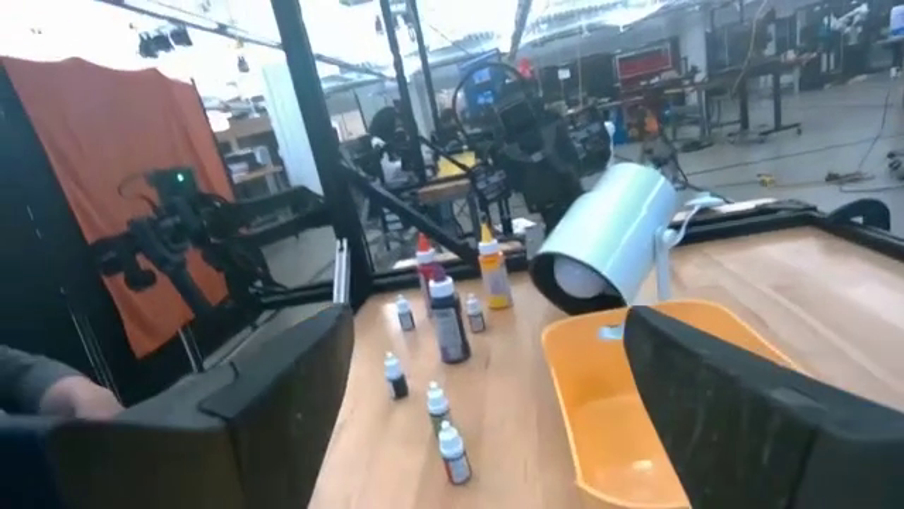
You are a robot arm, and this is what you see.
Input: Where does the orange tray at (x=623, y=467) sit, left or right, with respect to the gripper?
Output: Right!
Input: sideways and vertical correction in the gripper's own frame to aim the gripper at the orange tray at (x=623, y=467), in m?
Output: You'd move 0.111 meters right and 0.199 meters down.
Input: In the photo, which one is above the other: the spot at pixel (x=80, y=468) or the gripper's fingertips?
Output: The gripper's fingertips appear above the spot at pixel (x=80, y=468) in the photo.
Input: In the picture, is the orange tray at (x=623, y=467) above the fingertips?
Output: No.
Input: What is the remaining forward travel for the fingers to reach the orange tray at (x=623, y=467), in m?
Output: Around 0.155 meters forward.
